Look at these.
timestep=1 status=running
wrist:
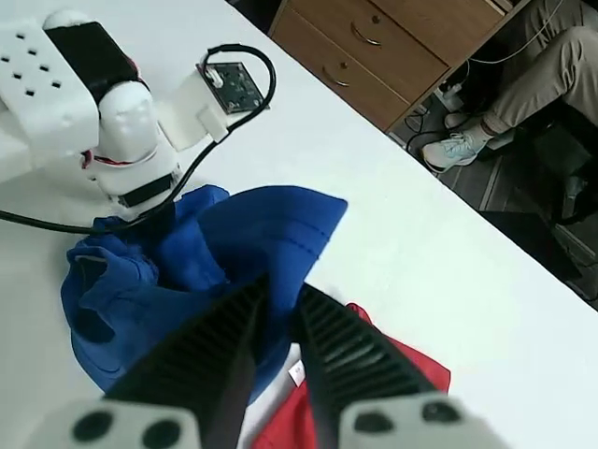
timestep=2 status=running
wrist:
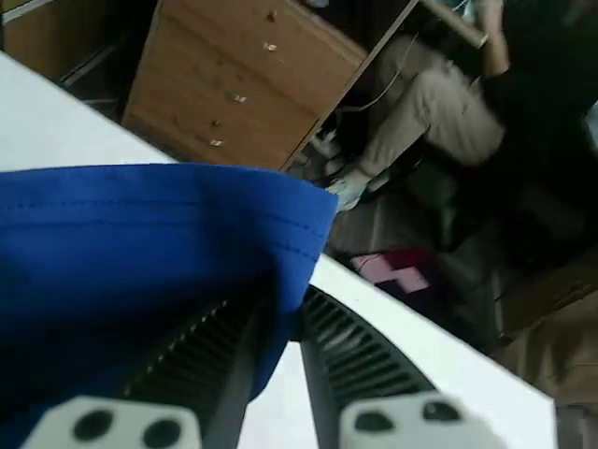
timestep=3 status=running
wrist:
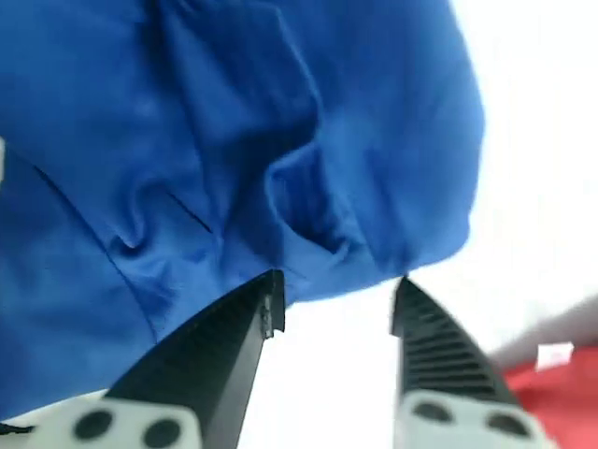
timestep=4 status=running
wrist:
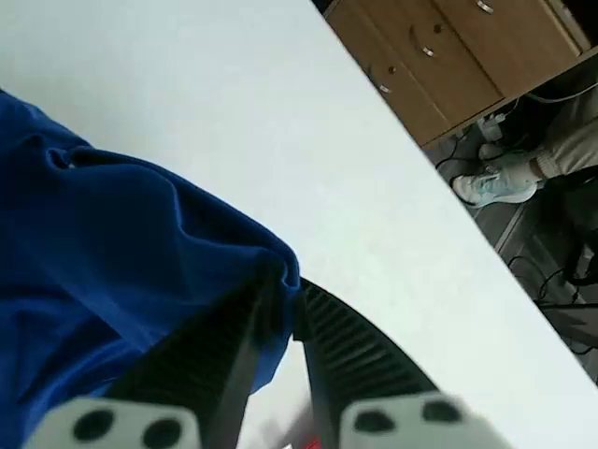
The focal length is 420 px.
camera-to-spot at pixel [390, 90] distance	145cm
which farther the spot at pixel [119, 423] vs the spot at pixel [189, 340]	The spot at pixel [189, 340]
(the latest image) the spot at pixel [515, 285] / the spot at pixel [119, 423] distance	47cm
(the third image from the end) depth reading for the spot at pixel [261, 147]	145cm
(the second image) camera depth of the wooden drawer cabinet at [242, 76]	130cm
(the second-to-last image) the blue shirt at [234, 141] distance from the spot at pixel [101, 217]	6cm
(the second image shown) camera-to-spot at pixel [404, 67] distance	160cm
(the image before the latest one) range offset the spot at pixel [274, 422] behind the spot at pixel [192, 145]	4cm
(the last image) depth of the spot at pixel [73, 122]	29cm
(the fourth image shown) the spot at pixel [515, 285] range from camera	46cm
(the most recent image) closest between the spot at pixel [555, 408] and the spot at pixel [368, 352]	The spot at pixel [368, 352]
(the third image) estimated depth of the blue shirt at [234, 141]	16cm
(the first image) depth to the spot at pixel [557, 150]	190cm
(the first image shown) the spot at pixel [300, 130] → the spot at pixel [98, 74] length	32cm
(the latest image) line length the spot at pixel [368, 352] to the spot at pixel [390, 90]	146cm
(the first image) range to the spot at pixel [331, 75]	153cm
